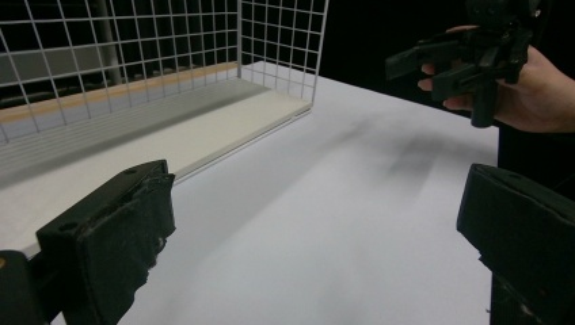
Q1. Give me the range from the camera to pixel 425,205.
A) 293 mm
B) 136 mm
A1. A) 293 mm

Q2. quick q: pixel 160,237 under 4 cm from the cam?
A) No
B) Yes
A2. A) No

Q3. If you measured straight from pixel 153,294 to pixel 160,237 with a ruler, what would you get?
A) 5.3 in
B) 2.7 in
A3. A) 5.3 in

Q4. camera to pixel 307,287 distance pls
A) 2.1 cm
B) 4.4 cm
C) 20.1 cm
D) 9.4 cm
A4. C) 20.1 cm

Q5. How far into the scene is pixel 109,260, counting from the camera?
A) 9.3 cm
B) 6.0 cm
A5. B) 6.0 cm

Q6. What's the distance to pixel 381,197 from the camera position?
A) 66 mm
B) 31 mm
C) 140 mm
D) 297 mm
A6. D) 297 mm

